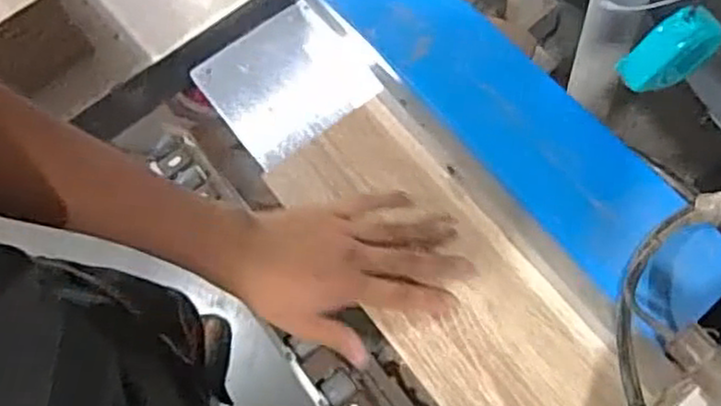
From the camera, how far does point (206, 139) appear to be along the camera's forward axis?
72.8 cm

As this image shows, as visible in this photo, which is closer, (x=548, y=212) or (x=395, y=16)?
(x=548, y=212)

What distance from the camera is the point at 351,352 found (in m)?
0.602

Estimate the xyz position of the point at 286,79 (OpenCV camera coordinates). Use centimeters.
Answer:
(-7.6, -13.0, 74.5)

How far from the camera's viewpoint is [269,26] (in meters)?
0.757

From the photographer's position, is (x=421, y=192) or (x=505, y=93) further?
(x=421, y=192)

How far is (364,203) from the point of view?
60.9 cm

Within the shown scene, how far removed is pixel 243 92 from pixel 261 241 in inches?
9.36

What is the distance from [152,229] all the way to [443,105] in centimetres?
24.9

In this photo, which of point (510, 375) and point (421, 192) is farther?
point (421, 192)

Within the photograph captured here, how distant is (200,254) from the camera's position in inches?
21.33

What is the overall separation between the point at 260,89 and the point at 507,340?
35.8 cm

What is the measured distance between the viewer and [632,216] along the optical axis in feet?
1.709

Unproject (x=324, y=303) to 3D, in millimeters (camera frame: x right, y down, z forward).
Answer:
(-27, 79, 583)

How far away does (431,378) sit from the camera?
0.590 meters

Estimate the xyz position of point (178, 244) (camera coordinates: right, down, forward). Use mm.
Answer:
(-130, 29, 539)

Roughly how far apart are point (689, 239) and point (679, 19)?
166mm

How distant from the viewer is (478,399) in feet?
1.905

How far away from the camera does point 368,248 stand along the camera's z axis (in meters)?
0.592

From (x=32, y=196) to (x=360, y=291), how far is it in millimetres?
244

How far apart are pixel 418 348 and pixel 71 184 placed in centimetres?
29.3
